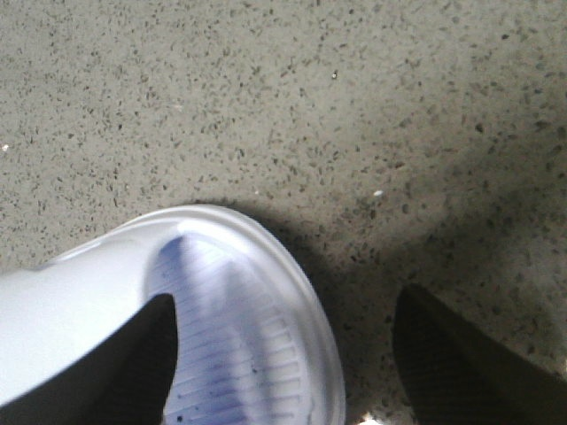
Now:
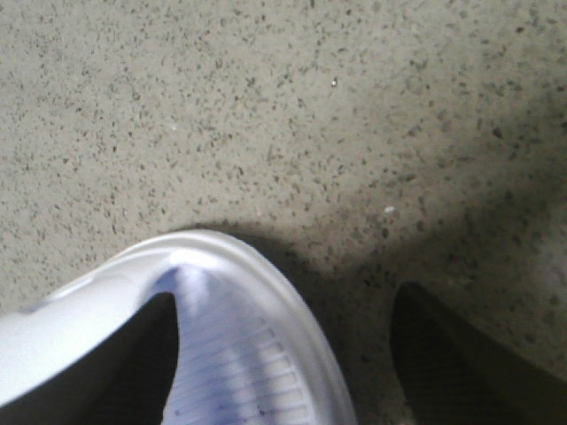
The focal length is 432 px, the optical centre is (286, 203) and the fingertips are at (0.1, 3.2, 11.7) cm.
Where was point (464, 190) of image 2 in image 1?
[446, 178]
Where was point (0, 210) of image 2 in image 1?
[2, 180]
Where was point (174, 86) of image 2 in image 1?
[181, 70]
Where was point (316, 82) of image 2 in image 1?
[318, 74]
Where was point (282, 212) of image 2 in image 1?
[278, 192]
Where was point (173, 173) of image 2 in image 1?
[176, 152]
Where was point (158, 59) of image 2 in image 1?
[167, 44]
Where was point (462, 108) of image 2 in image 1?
[449, 104]
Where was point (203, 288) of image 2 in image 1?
[206, 256]
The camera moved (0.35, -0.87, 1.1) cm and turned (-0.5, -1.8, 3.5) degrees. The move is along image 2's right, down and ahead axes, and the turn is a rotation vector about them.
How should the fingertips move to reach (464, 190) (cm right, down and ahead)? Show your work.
In image 1: (446, 178)
Lens distortion: small
Corrected for the turn = (446, 178) rotated by (0.5, 1.8, -3.5) degrees = (460, 164)
Disparity in y = 164 - 190 = -26 px
Pixels from centre = 164 - 203 = -39 px
Depth = (focal length * move down - pixels from centre * move ahead) / disparity = (432 * (-0.87) - (-39) * 1.1) / (-26) = (-375.84 - (-42.9)) / (-26) = -332.94 / (-26) = 12.8 cm
Right of the camera = (x - centre x) * depth / focal length = (464 - 286) * 12.8 / 432 = 5.3 cm
Down from the camera = (y - centre y) * depth / focal length = (190 - 203) * 12.8 / 432 = -0.4 cm
Offset = (right, down, depth) - fingertips = (5.3, -0.4, 12.8) - (0.1, 3.2, 11.7) = (5.2, -3.6, 1.1) cm
Between the fingers? no
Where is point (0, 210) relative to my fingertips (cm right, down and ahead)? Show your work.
In image 1: (2, 180)
Lens distortion: small
Corrected for the turn = (2, 180) rotated by (0.5, 1.8, -3.5) degrees = (20, 193)
Disparity in x = 20 - 0 = 20 px
Pixels from centre = 20 - 286 = -266 px
Depth = (focal length * move right - pixels from centre * move ahead) / disparity = (432 * 0.35 - (-266) * 1.1) / 20 = (151.2 - (-292.6)) / 20 = 443.8 / 20 = 22.2 cm
Right of the camera: about -14.5 cm
Down from the camera: about 0.4 cm
Offset = (right, down, depth) - fingertips = (-14.5, 0.4, 22.2) - (0.1, 3.2, 11.7) = (-14.6, -2.8, 10.5) cm
Between the fingers? no
